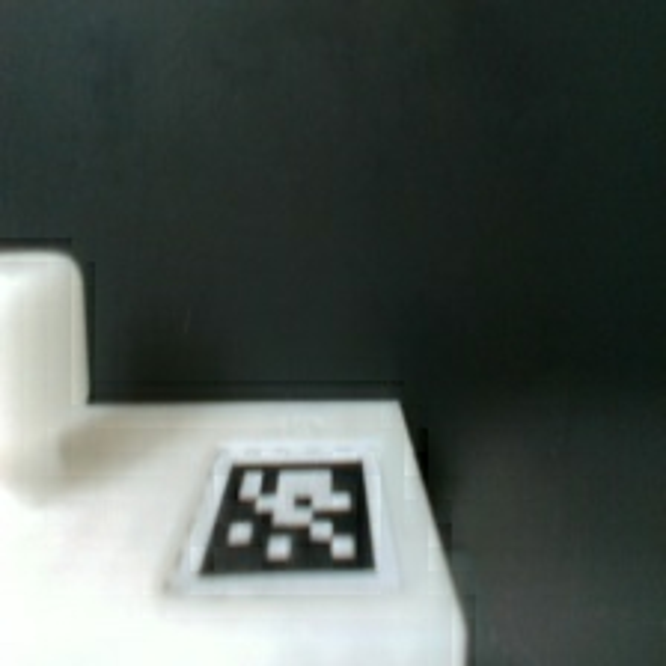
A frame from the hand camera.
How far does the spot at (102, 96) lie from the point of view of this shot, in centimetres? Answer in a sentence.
By my estimate, the spot at (102, 96) is 8.8 cm from the camera.
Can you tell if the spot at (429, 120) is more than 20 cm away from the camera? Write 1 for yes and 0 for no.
0
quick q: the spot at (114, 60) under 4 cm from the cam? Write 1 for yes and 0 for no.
0
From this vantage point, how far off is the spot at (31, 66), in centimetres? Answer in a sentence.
The spot at (31, 66) appears at a camera distance of 8.7 cm.
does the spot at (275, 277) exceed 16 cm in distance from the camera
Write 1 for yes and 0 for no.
0
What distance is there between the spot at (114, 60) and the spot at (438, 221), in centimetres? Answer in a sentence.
The distance of the spot at (114, 60) from the spot at (438, 221) is about 6.3 cm.
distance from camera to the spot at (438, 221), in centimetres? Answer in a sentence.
The distance from the camera to the spot at (438, 221) is 9.1 cm.
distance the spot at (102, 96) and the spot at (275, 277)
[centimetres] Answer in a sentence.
The distance separating the spot at (102, 96) and the spot at (275, 277) is roughly 3.7 cm.
